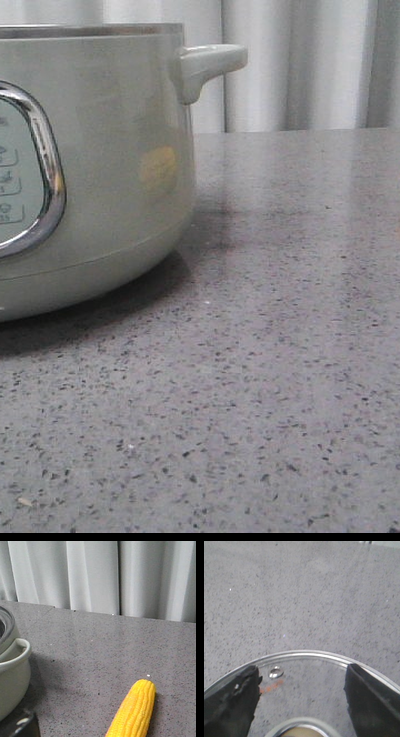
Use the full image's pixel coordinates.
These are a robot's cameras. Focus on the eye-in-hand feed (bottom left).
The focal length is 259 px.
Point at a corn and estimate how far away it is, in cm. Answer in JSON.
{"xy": [130, 721], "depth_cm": 35.4}
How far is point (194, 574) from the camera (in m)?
0.634
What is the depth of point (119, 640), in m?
0.621
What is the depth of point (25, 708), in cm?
44.3
